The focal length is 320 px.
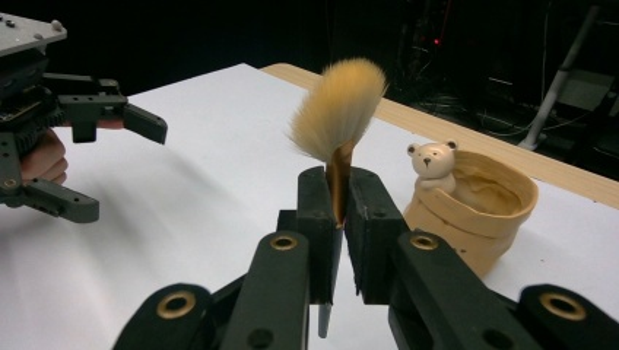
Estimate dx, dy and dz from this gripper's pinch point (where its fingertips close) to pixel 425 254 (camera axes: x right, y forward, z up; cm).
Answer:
(1.5, -4.9, -1.0)

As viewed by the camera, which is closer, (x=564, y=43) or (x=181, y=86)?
(x=181, y=86)

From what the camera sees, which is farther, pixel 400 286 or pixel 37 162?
pixel 37 162

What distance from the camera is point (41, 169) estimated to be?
23.9 cm

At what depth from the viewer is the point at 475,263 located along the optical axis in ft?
0.74

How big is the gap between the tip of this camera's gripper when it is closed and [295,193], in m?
0.23

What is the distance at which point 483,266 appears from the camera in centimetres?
22.7

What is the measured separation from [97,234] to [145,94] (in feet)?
1.06

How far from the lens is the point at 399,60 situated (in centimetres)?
162.0

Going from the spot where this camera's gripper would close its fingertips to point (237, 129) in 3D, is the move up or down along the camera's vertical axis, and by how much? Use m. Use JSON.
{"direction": "up", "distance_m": 0.070}

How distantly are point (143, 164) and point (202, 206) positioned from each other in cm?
11.8

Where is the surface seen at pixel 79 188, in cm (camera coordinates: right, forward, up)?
(-25.3, 34.7, -1.6)

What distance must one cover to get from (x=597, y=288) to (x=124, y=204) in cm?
42.1

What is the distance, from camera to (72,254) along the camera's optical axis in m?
0.28

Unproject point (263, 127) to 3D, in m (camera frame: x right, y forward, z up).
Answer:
(-0.064, 0.446, 0.066)

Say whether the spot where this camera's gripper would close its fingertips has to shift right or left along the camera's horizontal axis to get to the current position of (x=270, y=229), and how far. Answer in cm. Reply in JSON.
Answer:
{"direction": "left", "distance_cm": 4.4}

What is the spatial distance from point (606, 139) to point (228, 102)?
0.95 metres

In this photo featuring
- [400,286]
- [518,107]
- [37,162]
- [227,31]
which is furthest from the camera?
[518,107]

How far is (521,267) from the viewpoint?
10.03 inches

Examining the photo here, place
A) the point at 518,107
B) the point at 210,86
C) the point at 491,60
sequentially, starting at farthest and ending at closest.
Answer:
the point at 518,107
the point at 491,60
the point at 210,86

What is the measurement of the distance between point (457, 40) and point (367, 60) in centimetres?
52.0

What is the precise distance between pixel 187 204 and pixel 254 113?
204 millimetres

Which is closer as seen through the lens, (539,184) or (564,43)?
(539,184)

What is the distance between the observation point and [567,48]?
128.3 centimetres

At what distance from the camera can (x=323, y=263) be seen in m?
0.07

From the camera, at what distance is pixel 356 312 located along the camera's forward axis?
0.752 feet

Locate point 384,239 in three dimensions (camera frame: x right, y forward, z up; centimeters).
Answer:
(1.8, 7.4, -1.5)
